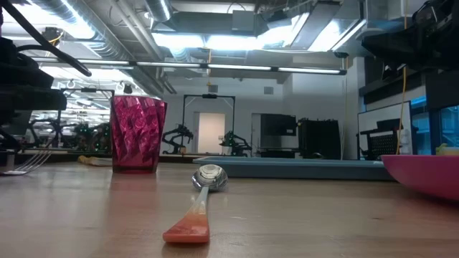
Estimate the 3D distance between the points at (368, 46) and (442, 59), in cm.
10.8
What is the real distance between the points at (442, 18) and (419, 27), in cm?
5.3
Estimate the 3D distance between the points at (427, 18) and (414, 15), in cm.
3.2
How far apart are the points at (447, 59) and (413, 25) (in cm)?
7.5
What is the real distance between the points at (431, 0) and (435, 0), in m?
0.006
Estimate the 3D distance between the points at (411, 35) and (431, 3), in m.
0.062
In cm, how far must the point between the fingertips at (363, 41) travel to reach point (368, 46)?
1.2
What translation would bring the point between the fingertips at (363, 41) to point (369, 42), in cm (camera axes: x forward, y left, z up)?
-1.0, -0.4, -0.6
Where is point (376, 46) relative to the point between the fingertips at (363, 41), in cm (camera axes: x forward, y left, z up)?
-1.1, -1.4, -1.3
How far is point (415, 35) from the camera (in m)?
0.362
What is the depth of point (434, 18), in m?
0.376
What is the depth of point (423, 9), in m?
0.396
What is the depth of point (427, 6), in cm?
38.7
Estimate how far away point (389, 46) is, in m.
0.378
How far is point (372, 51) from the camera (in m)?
0.404
